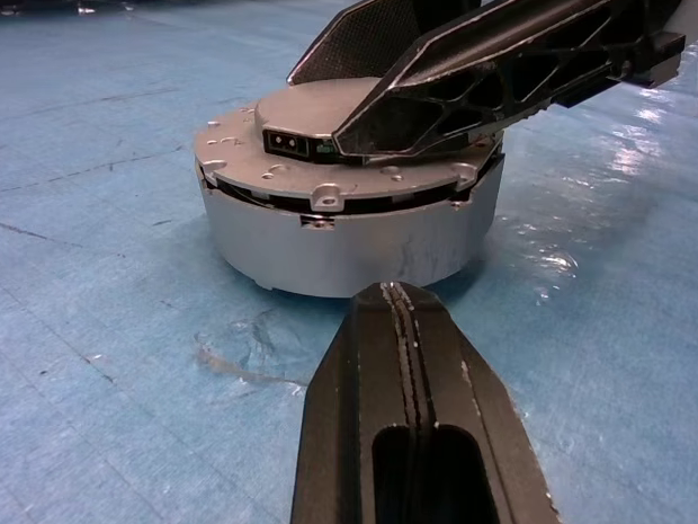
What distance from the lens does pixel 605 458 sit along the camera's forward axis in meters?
0.096

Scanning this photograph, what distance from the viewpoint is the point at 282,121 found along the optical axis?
120mm

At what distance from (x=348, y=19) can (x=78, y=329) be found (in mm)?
124

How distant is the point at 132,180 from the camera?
185 mm

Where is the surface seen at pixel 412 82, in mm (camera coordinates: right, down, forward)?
(14, -39, 95)

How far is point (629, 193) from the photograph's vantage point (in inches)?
8.07

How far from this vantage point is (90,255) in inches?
5.62

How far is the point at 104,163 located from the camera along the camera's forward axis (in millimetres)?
196

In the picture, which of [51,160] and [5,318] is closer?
[5,318]

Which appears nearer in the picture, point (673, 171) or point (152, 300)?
point (152, 300)

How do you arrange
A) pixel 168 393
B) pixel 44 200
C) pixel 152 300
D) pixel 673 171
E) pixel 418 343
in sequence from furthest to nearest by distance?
pixel 673 171
pixel 44 200
pixel 152 300
pixel 168 393
pixel 418 343

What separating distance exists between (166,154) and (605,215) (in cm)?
19.9

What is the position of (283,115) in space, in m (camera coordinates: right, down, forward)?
(-0.018, -0.041, 0.124)

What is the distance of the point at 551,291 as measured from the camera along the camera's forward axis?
142 mm

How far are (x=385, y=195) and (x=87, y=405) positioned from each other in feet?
0.274

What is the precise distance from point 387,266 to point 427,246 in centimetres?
1.1

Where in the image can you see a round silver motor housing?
(351, 243)

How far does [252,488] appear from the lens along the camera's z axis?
8.6cm
